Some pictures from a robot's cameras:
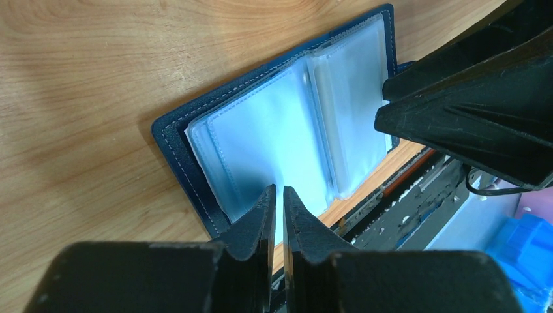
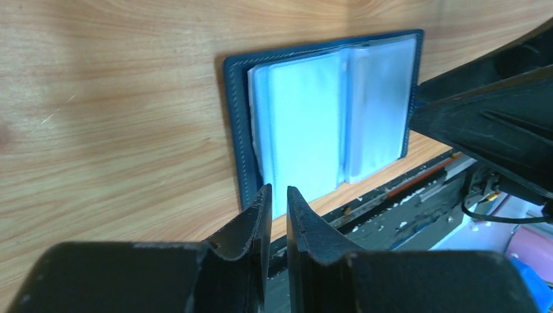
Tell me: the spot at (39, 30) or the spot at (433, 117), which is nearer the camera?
the spot at (39, 30)

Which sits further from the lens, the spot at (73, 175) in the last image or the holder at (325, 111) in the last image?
the holder at (325, 111) in the last image

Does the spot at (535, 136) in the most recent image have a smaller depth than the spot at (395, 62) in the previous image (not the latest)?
yes

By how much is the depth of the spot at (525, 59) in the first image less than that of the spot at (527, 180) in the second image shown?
0.038 m

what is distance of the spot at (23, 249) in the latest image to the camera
0.118 m

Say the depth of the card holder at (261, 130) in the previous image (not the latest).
0.134 m

